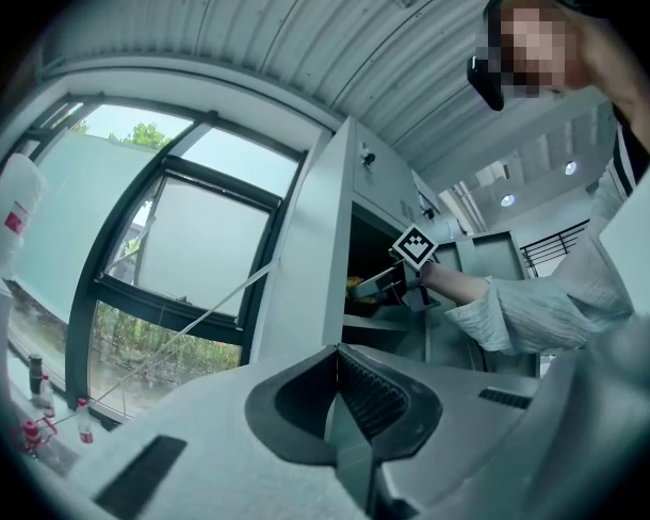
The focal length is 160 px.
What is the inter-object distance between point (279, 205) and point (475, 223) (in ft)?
22.457

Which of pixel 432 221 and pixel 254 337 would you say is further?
pixel 254 337

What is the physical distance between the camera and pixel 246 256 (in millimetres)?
899

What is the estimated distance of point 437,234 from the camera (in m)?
0.517

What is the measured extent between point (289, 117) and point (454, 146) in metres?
1.664

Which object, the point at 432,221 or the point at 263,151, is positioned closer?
the point at 432,221

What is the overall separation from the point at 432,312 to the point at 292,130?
62.01 inches

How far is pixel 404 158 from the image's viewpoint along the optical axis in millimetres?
1522

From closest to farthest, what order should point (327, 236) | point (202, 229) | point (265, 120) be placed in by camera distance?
1. point (327, 236)
2. point (202, 229)
3. point (265, 120)

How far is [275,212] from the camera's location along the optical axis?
1.015m

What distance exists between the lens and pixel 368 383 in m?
0.069

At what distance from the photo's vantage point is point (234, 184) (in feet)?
2.989

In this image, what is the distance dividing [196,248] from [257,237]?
36.3 cm

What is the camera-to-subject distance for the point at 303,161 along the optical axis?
1277mm

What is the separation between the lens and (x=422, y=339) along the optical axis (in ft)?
1.078

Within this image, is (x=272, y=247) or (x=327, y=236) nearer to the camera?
(x=327, y=236)

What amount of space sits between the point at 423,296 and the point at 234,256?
927 millimetres

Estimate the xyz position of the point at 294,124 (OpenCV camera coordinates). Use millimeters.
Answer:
(-256, -1124, 1099)

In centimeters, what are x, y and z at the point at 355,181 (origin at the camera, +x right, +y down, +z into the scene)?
(6.6, -17.3, 33.1)

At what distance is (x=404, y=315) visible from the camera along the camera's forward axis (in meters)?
0.399

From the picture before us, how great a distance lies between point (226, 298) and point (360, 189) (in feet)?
1.703

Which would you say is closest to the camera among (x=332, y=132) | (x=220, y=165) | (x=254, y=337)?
(x=254, y=337)

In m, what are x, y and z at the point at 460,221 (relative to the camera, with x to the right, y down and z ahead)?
(4.527, -1.342, 4.343)
